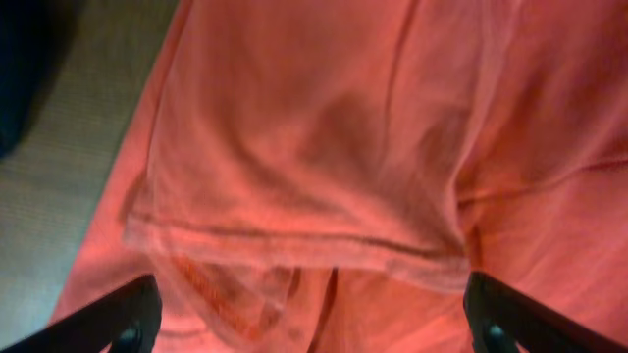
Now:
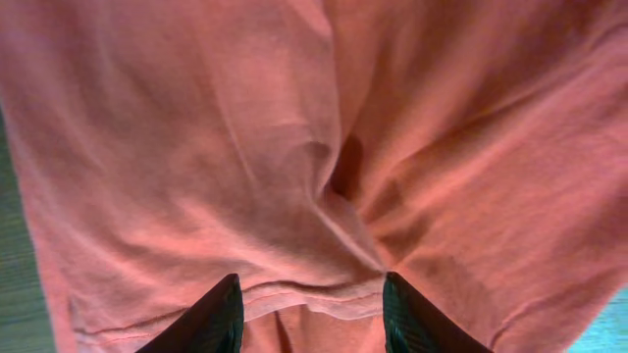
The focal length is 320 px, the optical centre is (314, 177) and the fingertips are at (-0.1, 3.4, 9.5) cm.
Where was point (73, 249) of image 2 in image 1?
[183, 132]
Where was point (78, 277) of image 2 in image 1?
[175, 162]
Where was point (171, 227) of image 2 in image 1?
[292, 147]
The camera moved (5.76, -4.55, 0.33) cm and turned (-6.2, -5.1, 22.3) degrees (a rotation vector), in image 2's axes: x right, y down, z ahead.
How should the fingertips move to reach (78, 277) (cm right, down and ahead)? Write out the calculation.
In image 1: (175, 162)
Lens distortion: small
Without the rotation = (175, 162) rotated by (6.2, 5.1, -22.3) degrees = (205, 176)
Shift in x = 205 − 78 = 127 px
Pixels from centre = 205 − 314 = -109 px
Depth = (focal length × move right − pixels from centre × move ahead) / shift = (320 × 5.76 − (-109) × 0.33) / 127 = (1843.2 − (-35.97)) / 127 = 1879.17 / 127 = 14.8 cm
Right of the camera ≈ -11.1 cm
Down from the camera ≈ 4.7 cm
Offset = (right, down, depth) − fingertips = (-11.1, 4.7, 14.8) − (-0.1, 3.4, 9.5) = (-11.0, 1.3, 5.3) cm
Between the fingers? no
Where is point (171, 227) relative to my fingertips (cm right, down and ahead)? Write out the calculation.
In image 1: (292, 147)
Lens distortion: small
Without the rotation = (292, 147) rotated by (6.2, 5.1, -22.3) degrees = (303, 118)
Shift in x = 303 − 171 = 132 px
Pixels from centre = 303 − 314 = -11 px
Depth = (focal length × move right − pixels from centre × move ahead) / shift = (320 × 5.76 − (-11) × 0.33) / 132 = (1843.2 − (-3.63)) / 132 = 1846.83 / 132 = 14.0 cm
Right of the camera = (x − centre x) × depth / focal length = (171 − 314) × 14.0 / 320 = -6.3 cm
Down from the camera = (y − centre y) × depth / focal length = (227 − 177) × 14.0 / 320 = 2.2 cm
Offset = (right, down, depth) − fingertips = (-6.3, 2.2, 14.0) − (-0.1, 3.4, 9.5) = (-6.2, -1.2, 4.5) cm
Between the fingers? no
